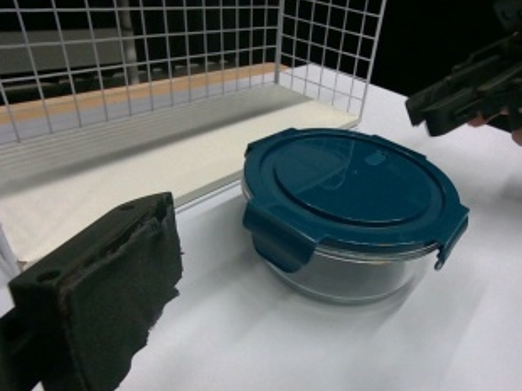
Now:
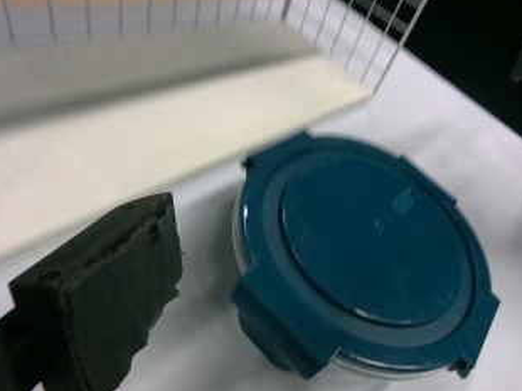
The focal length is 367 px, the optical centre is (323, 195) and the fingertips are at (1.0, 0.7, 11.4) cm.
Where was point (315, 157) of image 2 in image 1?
[301, 141]
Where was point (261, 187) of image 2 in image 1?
[259, 160]
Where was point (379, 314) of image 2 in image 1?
[359, 216]
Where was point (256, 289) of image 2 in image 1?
[258, 208]
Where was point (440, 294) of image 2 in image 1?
[413, 205]
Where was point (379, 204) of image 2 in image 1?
[355, 160]
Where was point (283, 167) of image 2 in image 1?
[275, 148]
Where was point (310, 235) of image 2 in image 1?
[299, 180]
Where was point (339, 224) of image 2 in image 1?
[322, 173]
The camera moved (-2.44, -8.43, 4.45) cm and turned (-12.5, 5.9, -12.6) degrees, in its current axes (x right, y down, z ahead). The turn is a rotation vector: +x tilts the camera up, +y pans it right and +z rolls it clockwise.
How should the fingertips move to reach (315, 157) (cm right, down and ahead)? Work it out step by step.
In image 1: (301, 141)
Lens distortion: small
Without the rotation = (301, 141) rotated by (12.5, -5.9, 12.6) degrees = (283, 46)
Parallax in y = 46 - 157 = -111 px
Pixels from centre = 46 - 195 = -149 px
Depth = (focal length * move down - pixels from centre * move ahead) / parallax = (367 * (-8.43) - (-149) * 4.45) / (-111) = (-3093.81 - (-663.05)) / (-111) = -2430.76 / (-111) = 21.9 cm
Right of the camera = (x - centre x) * depth / focal length = (315 - 323) * 21.9 / 367 = -0.5 cm
Down from the camera = (y - centre y) * depth / focal length = (157 - 195) * 21.9 / 367 = -2.3 cm
Offset = (right, down, depth) - fingertips = (-0.5, -2.3, 21.9) - (1.0, 0.7, 11.4) = (-1.5, -3.0, 10.5) cm
Between the fingers? no
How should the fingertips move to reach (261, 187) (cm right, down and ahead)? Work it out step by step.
In image 1: (259, 160)
Lens distortion: small
Without the rotation = (259, 160) rotated by (12.5, -5.9, 12.6) degrees = (234, 56)
Parallax in y = 56 - 187 = -131 px
Pixels from centre = 56 - 195 = -139 px
Depth = (focal length * move down - pixels from centre * move ahead) / parallax = (367 * (-8.43) - (-139) * 4.45) / (-131) = (-3093.81 - (-618.55)) / (-131) = -2475.26 / (-131) = 18.9 cm
Right of the camera = (x - centre x) * depth / focal length = (261 - 323) * 18.9 / 367 = -3.2 cm
Down from the camera = (y - centre y) * depth / focal length = (187 - 195) * 18.9 / 367 = -0.4 cm
Offset = (right, down, depth) - fingertips = (-3.2, -0.4, 18.9) - (1.0, 0.7, 11.4) = (-4.2, -1.1, 7.5) cm
Between the fingers? no
